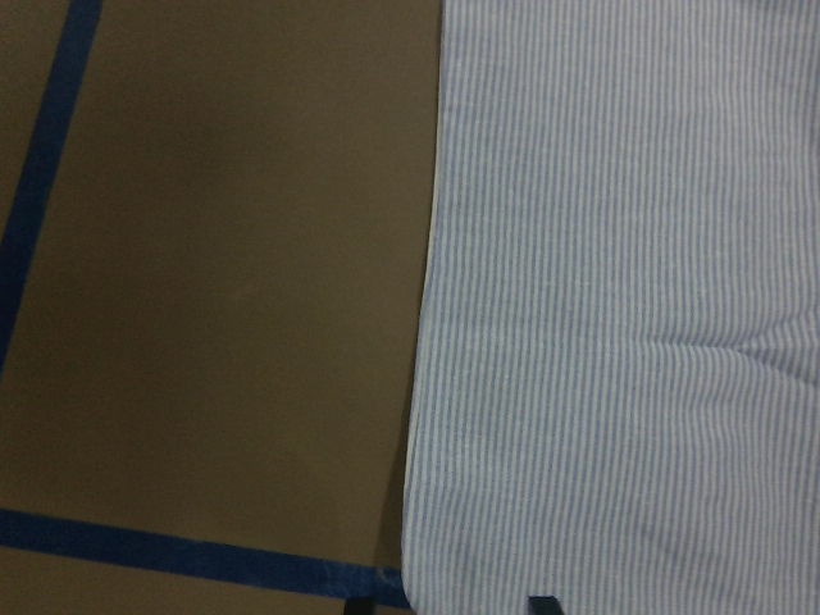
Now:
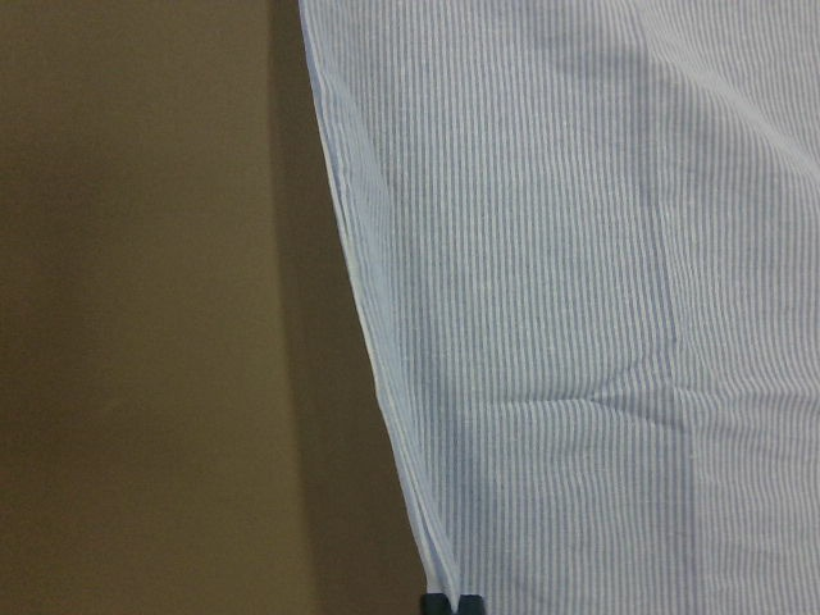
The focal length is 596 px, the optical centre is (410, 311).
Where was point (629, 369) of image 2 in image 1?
[783, 323]
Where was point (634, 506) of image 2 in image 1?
[773, 468]
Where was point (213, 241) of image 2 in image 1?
[359, 137]
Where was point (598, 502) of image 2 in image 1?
[737, 458]
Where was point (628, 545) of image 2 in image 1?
[764, 506]
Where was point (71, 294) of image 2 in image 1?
[211, 174]
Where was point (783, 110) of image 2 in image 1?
out of view
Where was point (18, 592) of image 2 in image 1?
[133, 469]
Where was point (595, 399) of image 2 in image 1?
[743, 349]
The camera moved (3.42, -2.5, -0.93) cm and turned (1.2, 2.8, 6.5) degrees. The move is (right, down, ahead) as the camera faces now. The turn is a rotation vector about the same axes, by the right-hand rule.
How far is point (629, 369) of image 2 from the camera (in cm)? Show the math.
Same point in image 1: (783, 323)
Lens distortion: small
Without the rotation = (783, 323) rotated by (-1.2, -2.8, -6.5) degrees = (743, 295)
Disparity in x = 743 - 629 = 114 px
Pixels from centre = 743 - 410 = 333 px
Depth = (focal length * move right - pixels from centre * move ahead) / disparity = (596 * 3.42 - 333 * (-0.93)) / 114 = (2038.32 - (-309.69)) / 114 = 2348.01 / 114 = 20.6 cm
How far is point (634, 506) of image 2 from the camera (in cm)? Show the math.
Same point in image 1: (773, 468)
Lens distortion: small
Without the rotation = (773, 468) rotated by (-1.2, -2.8, -6.5) degrees = (751, 437)
Disparity in x = 751 - 634 = 117 px
Pixels from centre = 751 - 410 = 341 px
Depth = (focal length * move right - pixels from centre * move ahead) / disparity = (596 * 3.42 - 341 * (-0.93)) / 117 = (2038.32 - (-317.13)) / 117 = 2355.45 / 117 = 20.1 cm
